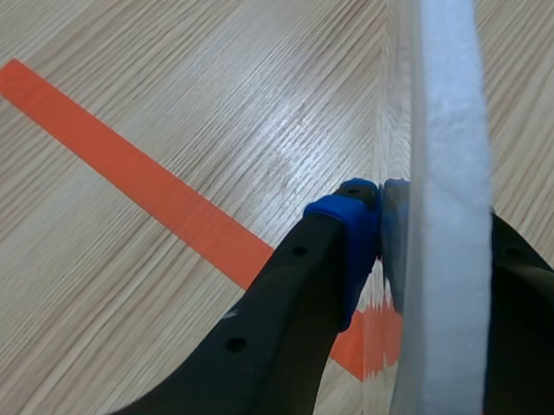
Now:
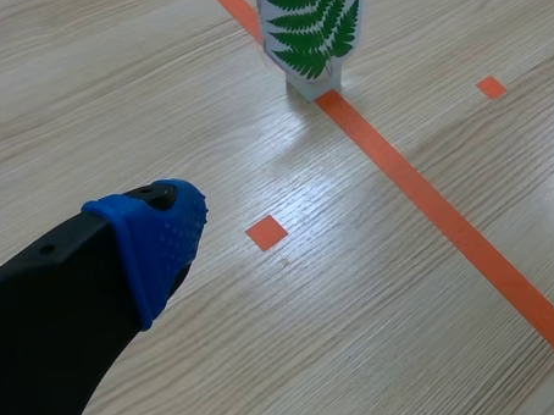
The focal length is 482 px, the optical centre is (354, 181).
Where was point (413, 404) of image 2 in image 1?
out of view
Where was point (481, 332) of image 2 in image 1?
out of view
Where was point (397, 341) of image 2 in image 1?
out of view
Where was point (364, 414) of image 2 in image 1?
out of view
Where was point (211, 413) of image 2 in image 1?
out of view
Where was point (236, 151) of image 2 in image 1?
out of view
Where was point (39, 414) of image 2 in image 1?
on the gripper
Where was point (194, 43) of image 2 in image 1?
[89, 301]
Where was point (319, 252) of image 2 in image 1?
out of view
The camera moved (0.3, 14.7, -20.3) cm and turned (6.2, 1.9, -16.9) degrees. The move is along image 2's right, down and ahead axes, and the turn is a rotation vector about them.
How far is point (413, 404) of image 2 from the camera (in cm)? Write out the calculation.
Match in image 1: out of view, so can't triangulate
Estimated depth ~ 26.3 cm
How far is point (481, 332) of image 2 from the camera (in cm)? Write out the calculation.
Match in image 1: out of view, so can't triangulate
Estimated depth ~ 28.4 cm
